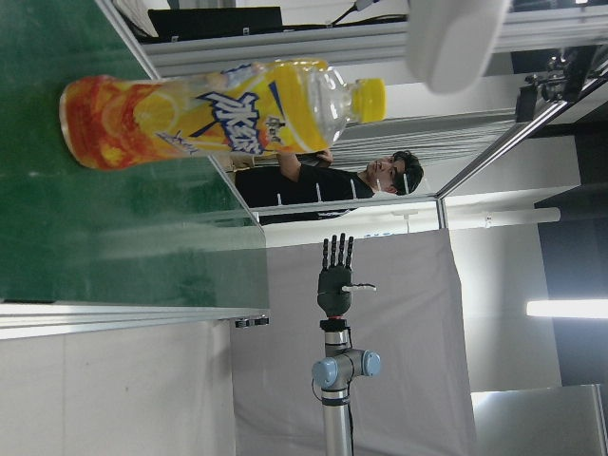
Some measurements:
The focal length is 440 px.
is the spot at 66,313 nearer to camera compared to the spot at 333,35
True or false? True.
Check: the spot at 309,40 nearer than 2 m to camera? True or false? True.
Depth to the person, please. 1.970 m.
